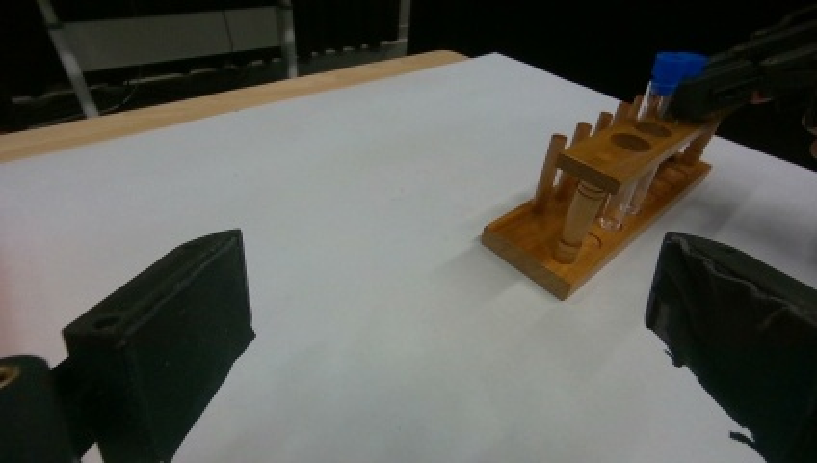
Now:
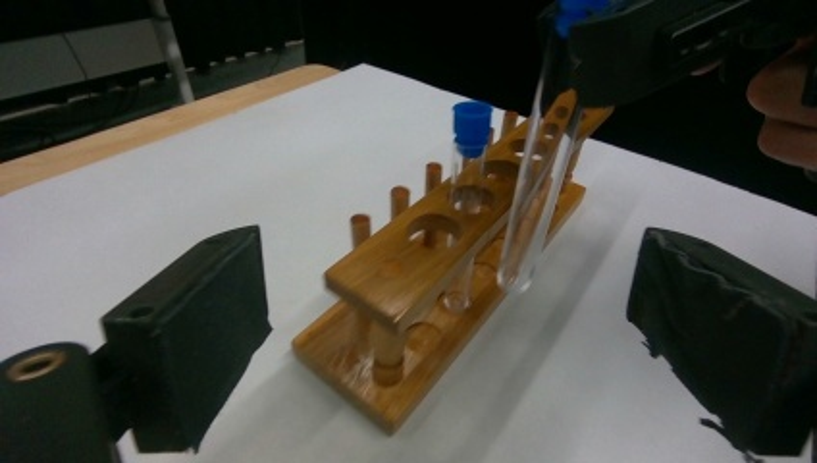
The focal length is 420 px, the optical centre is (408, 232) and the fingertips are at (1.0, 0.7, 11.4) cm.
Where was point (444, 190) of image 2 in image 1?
[629, 122]
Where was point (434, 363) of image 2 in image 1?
[597, 257]
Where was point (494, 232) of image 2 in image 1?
[673, 151]
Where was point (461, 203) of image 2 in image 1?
[647, 130]
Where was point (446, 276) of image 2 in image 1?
[645, 168]
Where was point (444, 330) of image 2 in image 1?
[602, 239]
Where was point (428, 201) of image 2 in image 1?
[619, 127]
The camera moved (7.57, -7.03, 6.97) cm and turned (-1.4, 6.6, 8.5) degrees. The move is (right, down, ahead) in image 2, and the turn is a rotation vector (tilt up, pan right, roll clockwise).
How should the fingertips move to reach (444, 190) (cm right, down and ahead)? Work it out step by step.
Same point in image 1: (629, 122)
Lens distortion: small
Without the rotation = (629, 122) rotated by (1.4, -6.6, -8.5) degrees = (554, 90)
Disparity in x = 554 − 444 = 110 px
Pixels from centre = 554 − 408 = 146 px
Depth = (focal length × move right − pixels from centre × move ahead) ÷ disparity = (420 × 7.57 − 146 × 6.97) ÷ 110 = (3179.4 − 1017.62) ÷ 110 = 2161.78 ÷ 110 = 19.7 cm
Right of the camera = (x − centre x) × depth ÷ focal length = (444 − 408) × 19.7 ÷ 420 = 1.7 cm
Down from the camera = (y − centre y) × depth ÷ focal length = (190 − 232) × 19.7 ÷ 420 = -2.0 cm
Offset = (right, down, depth) − fingertips = (1.7, -2.0, 19.7) − (1.0, 0.7, 11.4) = (0.7, -2.7, 8.3) cm
Is that point where the fingertips would close? no
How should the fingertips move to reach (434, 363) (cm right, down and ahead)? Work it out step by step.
Same point in image 1: (597, 257)
Lens distortion: small
Without the rotation = (597, 257) rotated by (1.4, -6.6, -8.5) degrees = (542, 222)
Disparity in y = 222 − 363 = -141 px
Pixels from centre = 222 − 232 = -10 px
Depth = (focal length × move down − pixels from centre × move ahead) ÷ disparity = (420 × (-7.03) − (-10) × 6.97) ÷ (-141) = (-2952.6 − (-69.7)) ÷ (-141) = -2882.9 ÷ (-141) = 20.4 cm
Right of the camera = (x − centre x) × depth ÷ focal length = (434 − 408) × 20.4 ÷ 420 = 1.3 cm
Down from the camera = (y − centre y) × depth ÷ focal length = (363 − 232) × 20.4 ÷ 420 = 6.4 cm
Offset = (right, down, depth) − fingertips = (1.3, 6.4, 20.4) − (1.0, 0.7, 11.4) = (0.3, 5.7, 9.0) cm
Is that point where the fingertips would close? no
